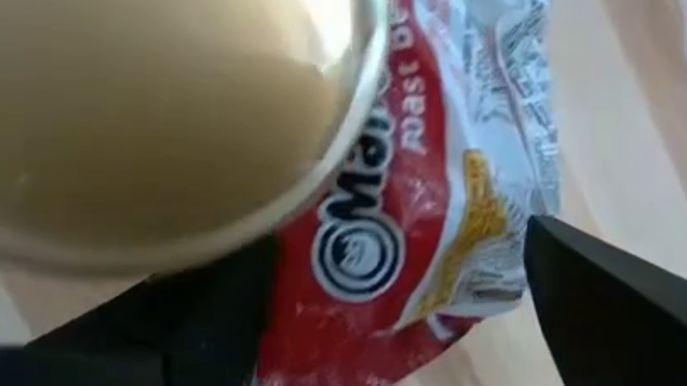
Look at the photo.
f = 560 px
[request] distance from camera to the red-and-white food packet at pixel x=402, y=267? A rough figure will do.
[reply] Approx. 10 cm.
